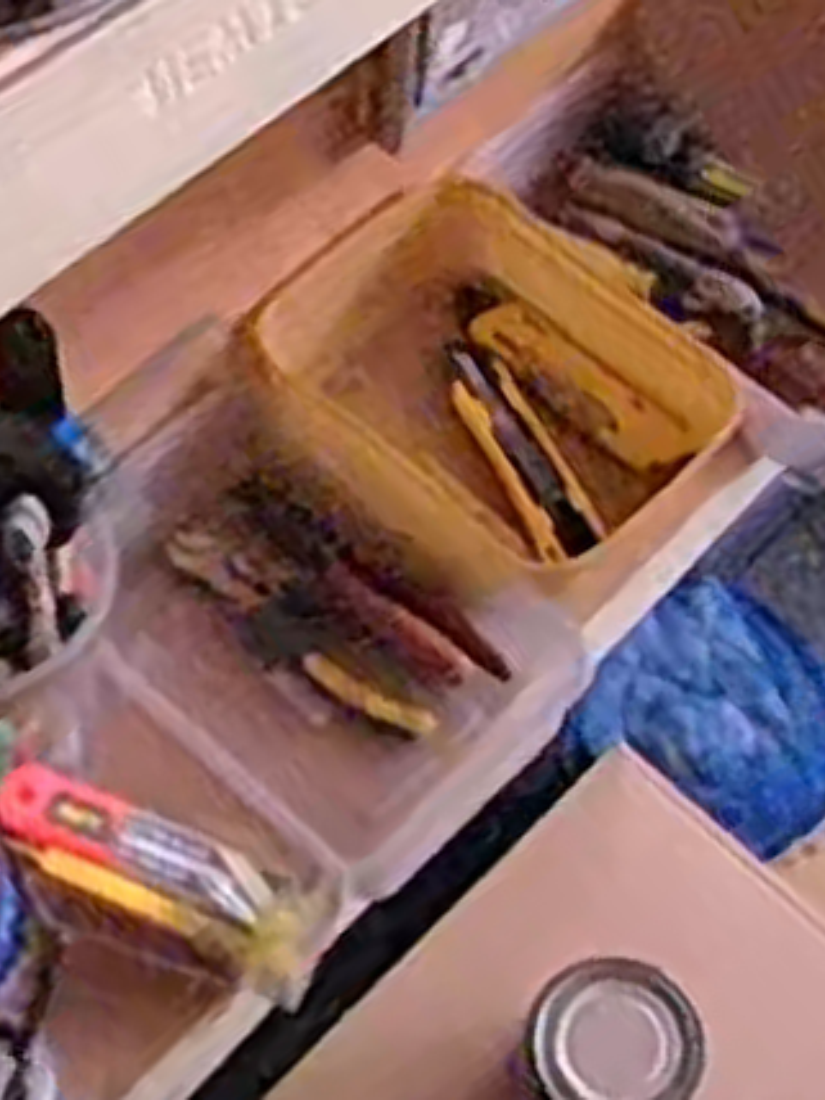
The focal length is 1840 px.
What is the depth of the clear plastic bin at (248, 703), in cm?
83.9
